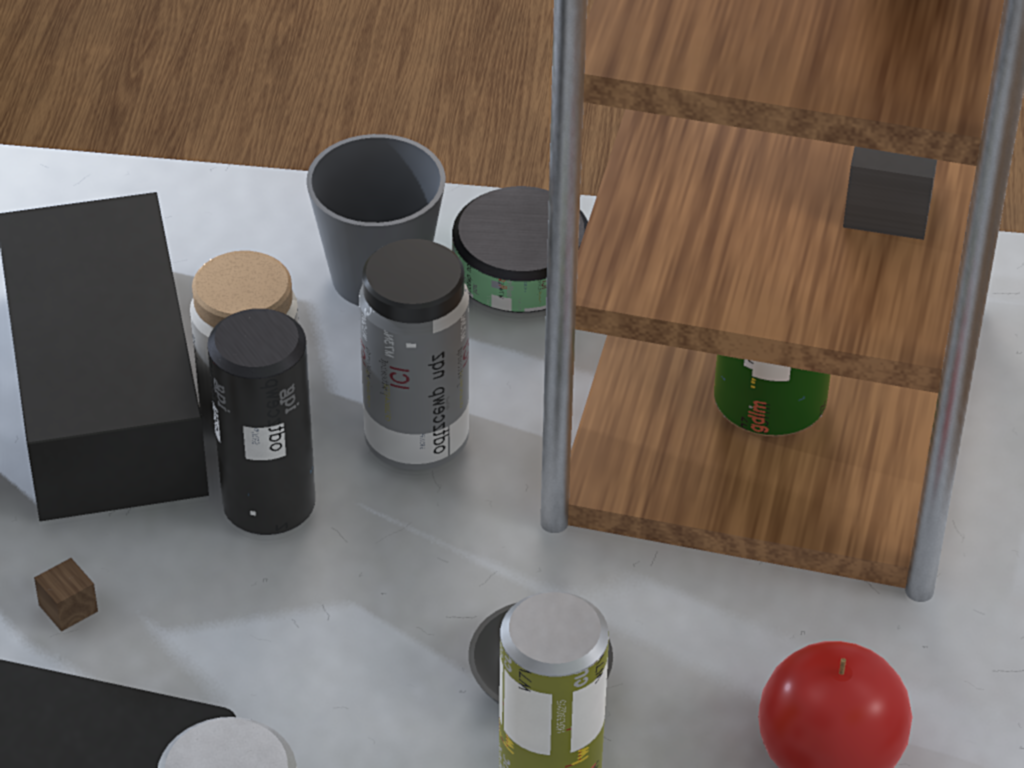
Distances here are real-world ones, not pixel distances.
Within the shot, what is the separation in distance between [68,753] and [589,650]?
29.5 cm

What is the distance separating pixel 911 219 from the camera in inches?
59.50

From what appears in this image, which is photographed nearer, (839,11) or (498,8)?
(839,11)

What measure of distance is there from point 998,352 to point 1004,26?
0.450 metres

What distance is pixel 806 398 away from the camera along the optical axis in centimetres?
160.9

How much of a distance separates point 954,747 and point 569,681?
24.8 cm

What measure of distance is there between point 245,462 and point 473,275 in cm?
23.1

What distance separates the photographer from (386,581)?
157.4 cm

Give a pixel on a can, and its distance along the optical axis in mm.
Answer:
[262, 420], 1526 mm

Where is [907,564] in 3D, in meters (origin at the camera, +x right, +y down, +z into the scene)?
(0.219, 0.100, 1.563)

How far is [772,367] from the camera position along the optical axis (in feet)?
5.202

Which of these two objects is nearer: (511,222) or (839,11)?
(839,11)

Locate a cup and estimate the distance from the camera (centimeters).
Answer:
(372, 195), 174.2 centimeters

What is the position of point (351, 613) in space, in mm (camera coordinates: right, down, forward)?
(-88, 126, 1558)

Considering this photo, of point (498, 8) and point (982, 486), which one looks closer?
point (982, 486)

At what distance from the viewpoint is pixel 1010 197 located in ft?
9.619

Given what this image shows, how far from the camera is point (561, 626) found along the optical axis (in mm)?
1379

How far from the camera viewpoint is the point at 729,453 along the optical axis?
1621 mm

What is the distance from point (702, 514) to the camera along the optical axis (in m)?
1.588
